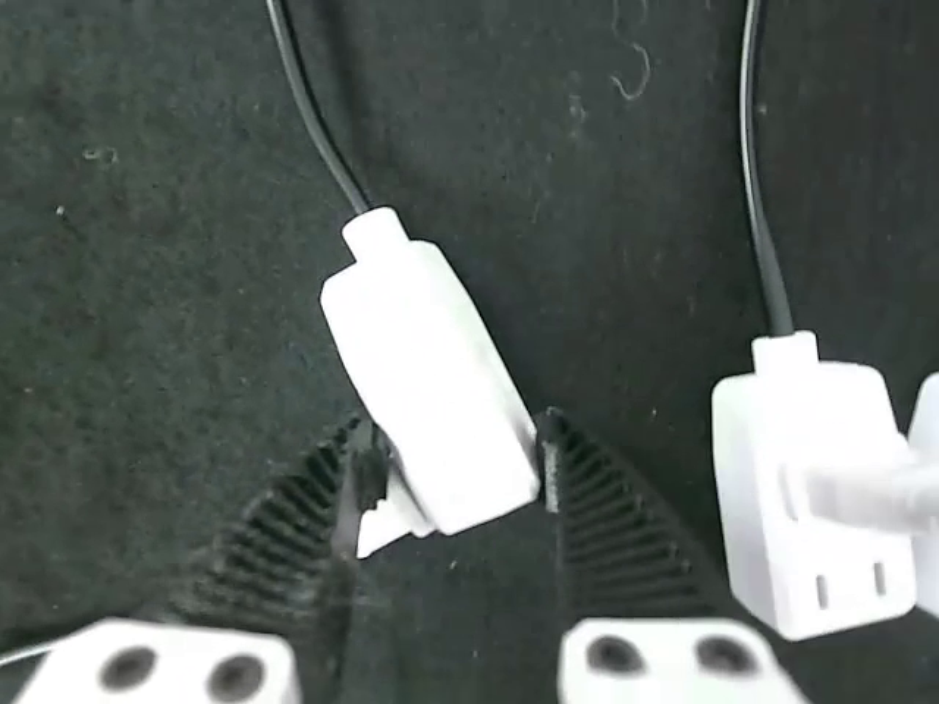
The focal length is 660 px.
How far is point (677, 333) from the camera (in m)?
0.138
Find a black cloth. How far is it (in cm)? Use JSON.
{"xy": [552, 140], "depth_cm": 13.0}
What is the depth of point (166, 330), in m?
0.129
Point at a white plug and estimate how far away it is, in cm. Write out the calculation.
Pixel: (429, 374)
Opposite edges: (408, 239), (453, 532)
Size in the image = √((453 - 408)² + (532 - 239)²) = 296 px
Actual size ≈ 5.3 cm
Depth = focal length · actual size / size in the image = 660 · 5.3 / 296 = 11.8 cm
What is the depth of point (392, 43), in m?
0.124
